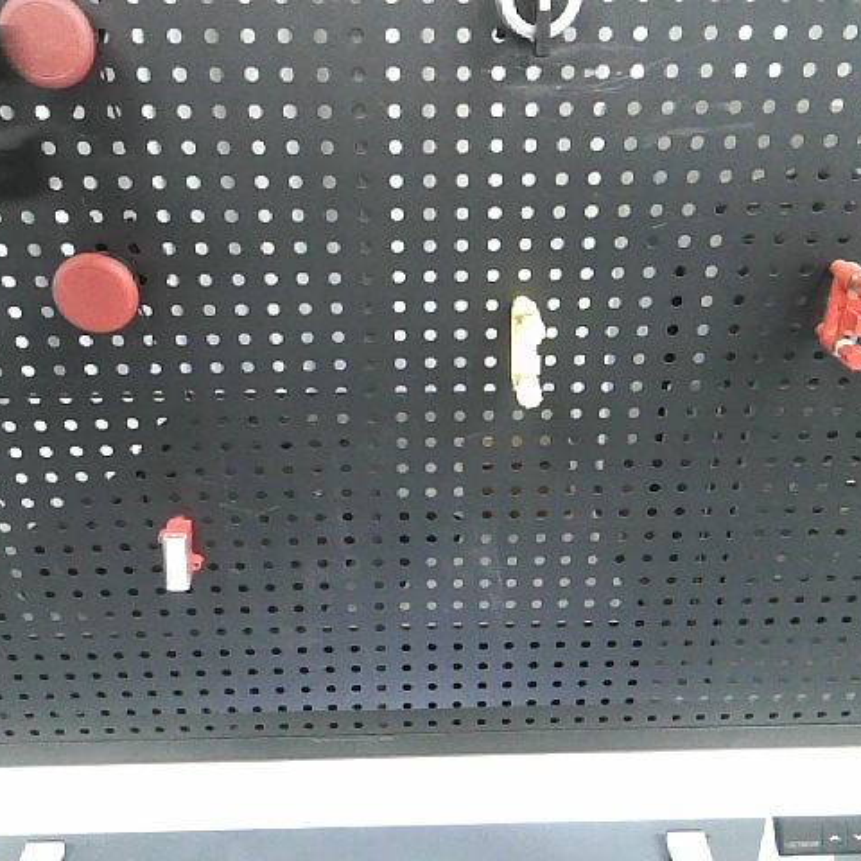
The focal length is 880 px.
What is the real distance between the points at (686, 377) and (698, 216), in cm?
8.6
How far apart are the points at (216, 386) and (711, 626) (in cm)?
32.8
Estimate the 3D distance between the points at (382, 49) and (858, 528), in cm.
37.3
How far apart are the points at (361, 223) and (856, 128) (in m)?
0.240
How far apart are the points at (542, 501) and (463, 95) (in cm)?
22.1
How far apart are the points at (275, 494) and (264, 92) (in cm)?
21.1
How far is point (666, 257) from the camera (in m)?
0.441
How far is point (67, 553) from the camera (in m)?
0.507
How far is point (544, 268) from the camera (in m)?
0.440
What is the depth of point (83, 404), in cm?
46.5
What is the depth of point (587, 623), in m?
0.537
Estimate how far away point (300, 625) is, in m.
0.533
